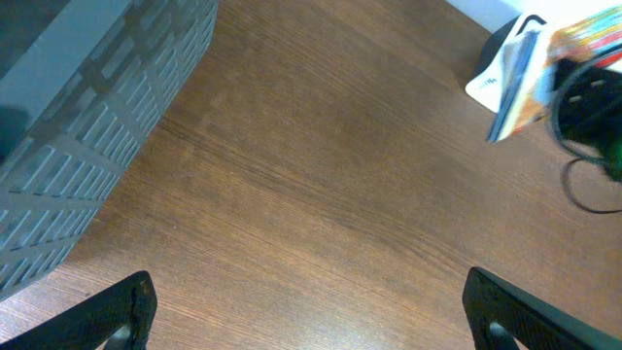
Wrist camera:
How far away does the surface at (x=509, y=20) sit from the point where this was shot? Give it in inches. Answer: Its depth is about 20.5 inches.
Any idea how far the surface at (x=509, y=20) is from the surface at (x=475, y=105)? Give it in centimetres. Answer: It comes to 15.4 centimetres.
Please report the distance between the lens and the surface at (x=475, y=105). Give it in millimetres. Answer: Close to 519 millimetres.
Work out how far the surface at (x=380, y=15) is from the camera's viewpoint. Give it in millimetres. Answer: Roughly 493 millimetres.
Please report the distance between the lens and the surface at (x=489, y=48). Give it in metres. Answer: 0.512 metres.
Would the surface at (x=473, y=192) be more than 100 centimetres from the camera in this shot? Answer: no
